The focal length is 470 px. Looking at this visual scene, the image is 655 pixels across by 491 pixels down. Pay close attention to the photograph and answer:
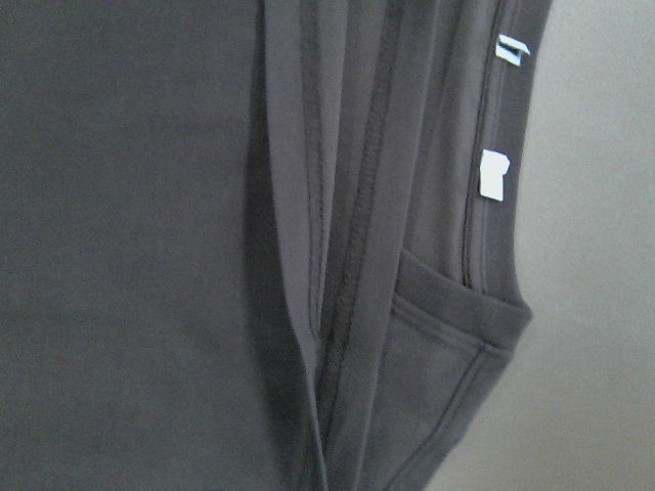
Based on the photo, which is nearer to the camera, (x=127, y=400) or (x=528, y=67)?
(x=127, y=400)

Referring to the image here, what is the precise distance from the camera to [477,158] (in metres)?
0.20

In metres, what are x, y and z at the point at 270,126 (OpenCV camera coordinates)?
(-0.022, -0.045, 0.183)

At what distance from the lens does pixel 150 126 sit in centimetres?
17.3

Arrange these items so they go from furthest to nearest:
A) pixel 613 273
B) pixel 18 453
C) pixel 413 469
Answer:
pixel 613 273
pixel 413 469
pixel 18 453

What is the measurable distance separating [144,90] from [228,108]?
3.0 centimetres

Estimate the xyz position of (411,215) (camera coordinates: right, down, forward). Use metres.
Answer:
(0.034, -0.012, 0.193)

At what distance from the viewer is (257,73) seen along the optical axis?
182mm

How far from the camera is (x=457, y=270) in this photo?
197 mm

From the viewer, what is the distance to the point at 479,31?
0.20 metres

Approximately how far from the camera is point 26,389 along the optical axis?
0.16 meters

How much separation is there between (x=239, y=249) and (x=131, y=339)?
0.166ft

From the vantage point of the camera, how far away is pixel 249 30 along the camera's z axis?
0.18 metres

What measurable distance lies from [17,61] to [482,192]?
0.18m

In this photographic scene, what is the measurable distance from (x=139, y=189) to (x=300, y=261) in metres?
0.07

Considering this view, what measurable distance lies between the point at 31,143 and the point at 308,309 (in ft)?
0.38

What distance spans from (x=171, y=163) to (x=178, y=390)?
84 mm

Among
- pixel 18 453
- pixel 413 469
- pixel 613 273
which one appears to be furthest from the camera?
pixel 613 273

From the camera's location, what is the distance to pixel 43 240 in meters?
0.17

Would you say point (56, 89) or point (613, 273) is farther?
point (613, 273)

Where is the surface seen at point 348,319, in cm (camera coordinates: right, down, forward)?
(0.8, 3.0, 18.7)

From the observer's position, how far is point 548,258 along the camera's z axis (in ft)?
0.68

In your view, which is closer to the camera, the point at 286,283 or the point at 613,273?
the point at 286,283
